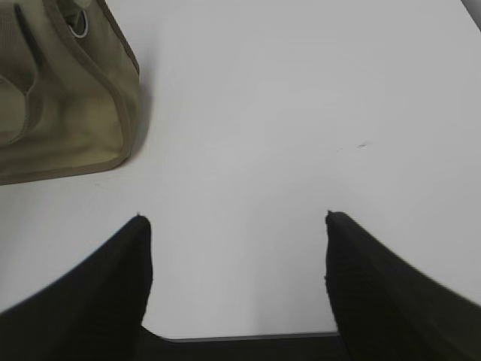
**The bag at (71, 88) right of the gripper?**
no

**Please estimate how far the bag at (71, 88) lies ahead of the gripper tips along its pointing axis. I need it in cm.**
Depth-wise, along the approach, the bag at (71, 88) lies in front of the fingers by 26.3 cm.

